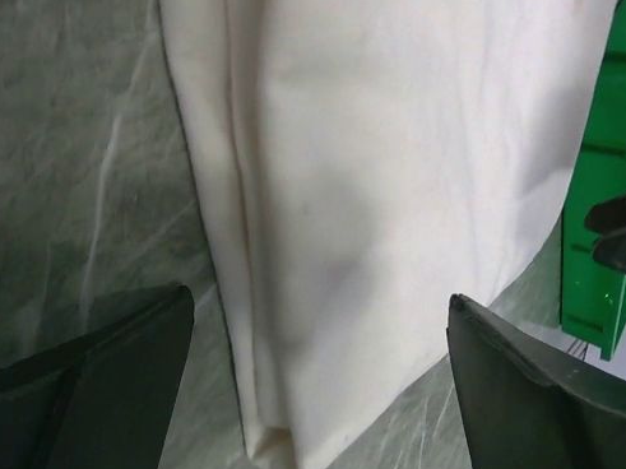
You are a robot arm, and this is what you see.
Q: Along the horizontal axis, is the cream cloth at (x=385, y=88) right of the end effector?
A: Yes.
Q: If the gripper travels 6 cm the way it's pointing, do its fingertips stop short of the point level with the cream cloth at (x=385, y=88)?
A: No.
